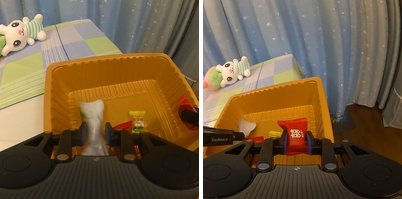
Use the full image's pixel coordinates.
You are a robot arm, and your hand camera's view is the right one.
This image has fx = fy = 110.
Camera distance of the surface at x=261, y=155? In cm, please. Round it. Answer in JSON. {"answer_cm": 6}
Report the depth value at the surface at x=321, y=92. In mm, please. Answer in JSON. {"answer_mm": 226}
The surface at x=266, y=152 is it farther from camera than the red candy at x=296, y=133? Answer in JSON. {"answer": false}
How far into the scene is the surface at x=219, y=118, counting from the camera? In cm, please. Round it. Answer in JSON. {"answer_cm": 24}
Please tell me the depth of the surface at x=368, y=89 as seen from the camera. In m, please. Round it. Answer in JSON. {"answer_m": 1.02}
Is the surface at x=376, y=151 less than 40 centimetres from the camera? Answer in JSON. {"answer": false}
